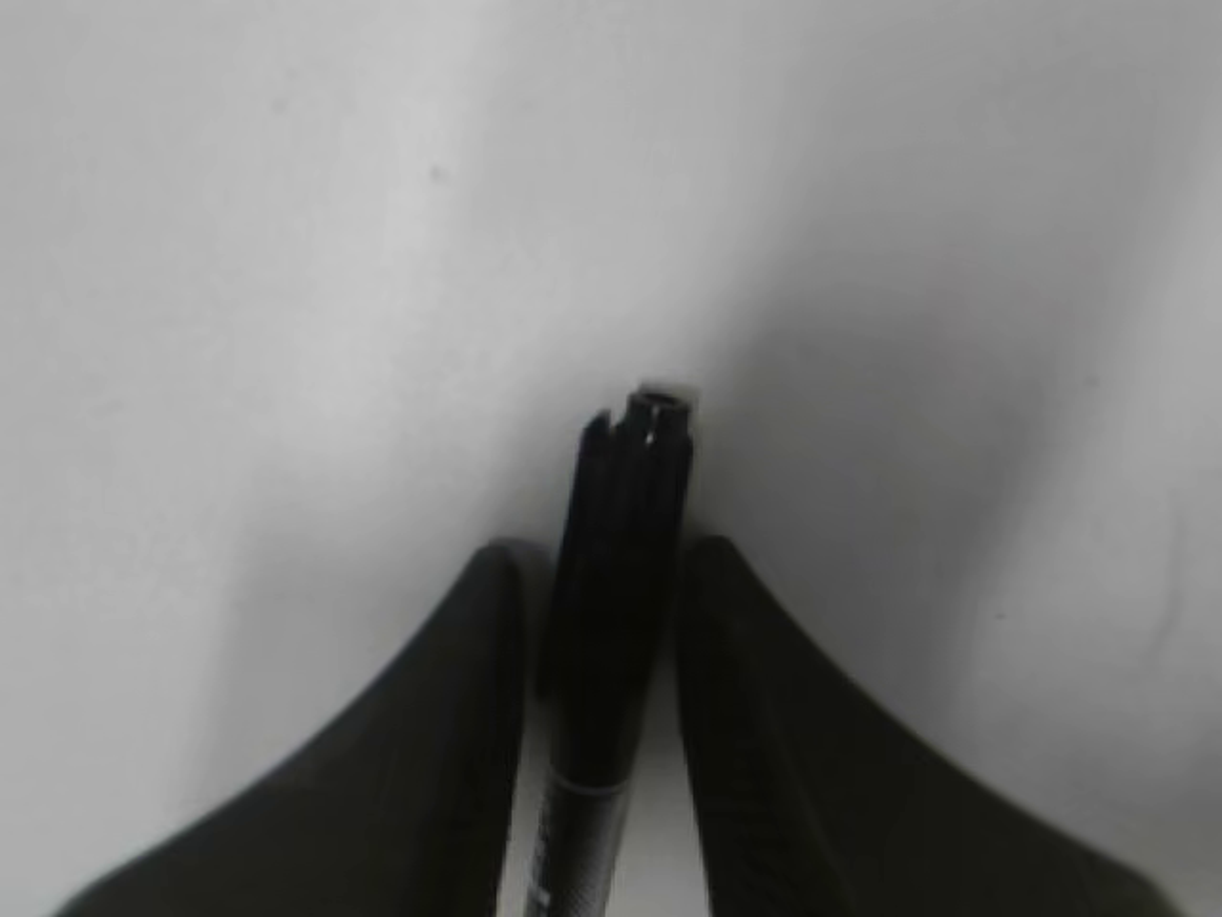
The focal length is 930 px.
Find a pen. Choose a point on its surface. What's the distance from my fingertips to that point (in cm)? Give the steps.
Where the fingertips would meet: pixel (605, 620), depth ≈ 12.1 cm
Pen: pixel (634, 463), depth ≈ 10.7 cm
Ahead = object depth − fingertip depth = 10.7 − 12.1 = -1.4 cm
Right of the fingertips ≈ 0.3 cm
Down from the fingertips ≈ -2.1 cm
Total distance = √(ahead² + right² + down²) = √((-1.4)² + 0.3² + (-2.1)²) = 2.5 cm
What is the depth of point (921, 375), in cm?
10.9
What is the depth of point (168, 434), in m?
0.114
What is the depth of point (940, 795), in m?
0.068
